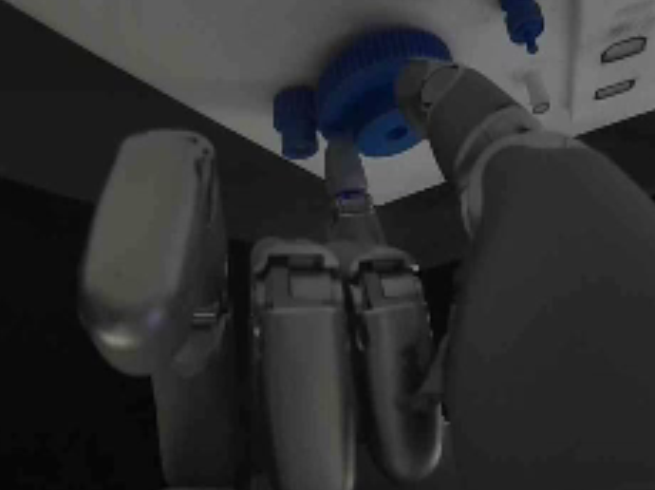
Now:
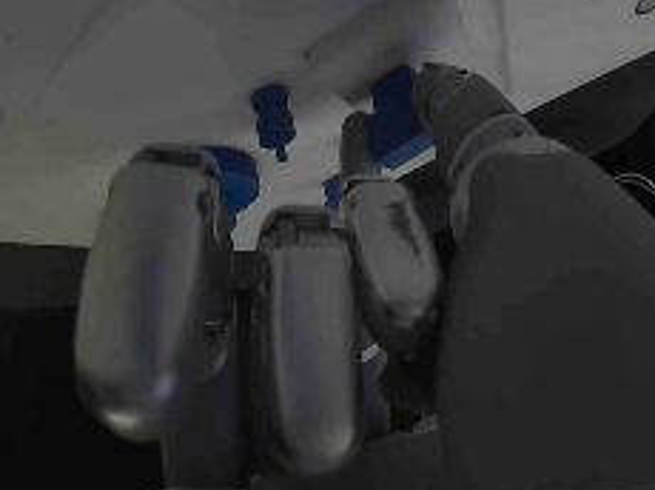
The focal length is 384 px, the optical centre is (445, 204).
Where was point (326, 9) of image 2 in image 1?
out of view
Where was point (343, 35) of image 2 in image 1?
out of view
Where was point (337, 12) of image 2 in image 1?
out of view
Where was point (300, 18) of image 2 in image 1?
out of view
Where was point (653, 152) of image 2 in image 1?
out of view
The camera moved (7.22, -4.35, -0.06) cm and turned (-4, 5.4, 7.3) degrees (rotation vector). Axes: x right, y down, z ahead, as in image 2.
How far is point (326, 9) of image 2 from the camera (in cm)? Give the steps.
Same point in image 1: out of view, so can't triangulate
Depth by eye ≈ 10.7 cm
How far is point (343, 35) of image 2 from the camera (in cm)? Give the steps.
Same point in image 1: out of view, so can't triangulate
Depth by eye ≈ 11.6 cm
